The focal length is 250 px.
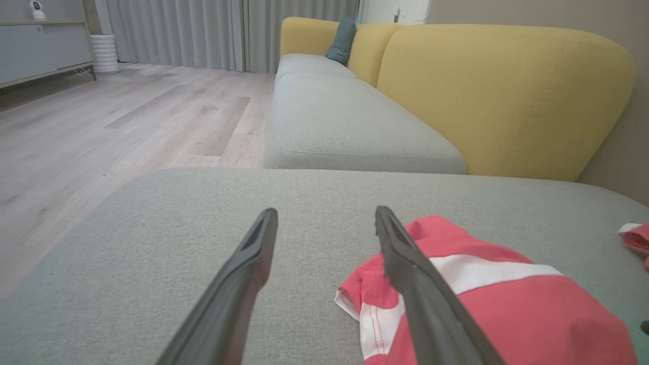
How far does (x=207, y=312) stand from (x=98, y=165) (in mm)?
1408

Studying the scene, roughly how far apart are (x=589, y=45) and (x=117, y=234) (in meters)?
0.95

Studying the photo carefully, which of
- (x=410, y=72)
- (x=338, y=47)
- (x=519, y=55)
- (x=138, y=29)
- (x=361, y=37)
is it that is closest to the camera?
(x=519, y=55)

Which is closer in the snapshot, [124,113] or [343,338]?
[343,338]

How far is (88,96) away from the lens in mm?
1830

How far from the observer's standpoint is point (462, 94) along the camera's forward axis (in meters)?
0.79

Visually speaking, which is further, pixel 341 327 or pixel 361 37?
pixel 361 37

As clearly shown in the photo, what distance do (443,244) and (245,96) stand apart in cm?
239.9

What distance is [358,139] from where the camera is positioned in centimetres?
66.3

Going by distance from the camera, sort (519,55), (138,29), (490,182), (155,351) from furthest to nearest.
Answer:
(138,29)
(519,55)
(490,182)
(155,351)

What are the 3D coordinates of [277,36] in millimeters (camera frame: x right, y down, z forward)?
(-626, -2087, 3241)

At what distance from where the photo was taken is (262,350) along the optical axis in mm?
193

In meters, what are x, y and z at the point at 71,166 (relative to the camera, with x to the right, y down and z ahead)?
(-1.116, -0.119, 1.037)

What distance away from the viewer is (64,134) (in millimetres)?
1275

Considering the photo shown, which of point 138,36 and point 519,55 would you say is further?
point 138,36

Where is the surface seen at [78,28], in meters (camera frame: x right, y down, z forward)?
(-2.147, -1.447, 2.003)

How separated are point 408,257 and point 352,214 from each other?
0.867ft

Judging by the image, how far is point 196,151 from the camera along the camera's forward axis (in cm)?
127.2

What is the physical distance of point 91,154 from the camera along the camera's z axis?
113.3 cm

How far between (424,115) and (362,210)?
808 mm

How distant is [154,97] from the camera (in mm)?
1973

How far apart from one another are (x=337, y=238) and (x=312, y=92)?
33.39 inches

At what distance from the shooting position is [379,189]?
413 millimetres
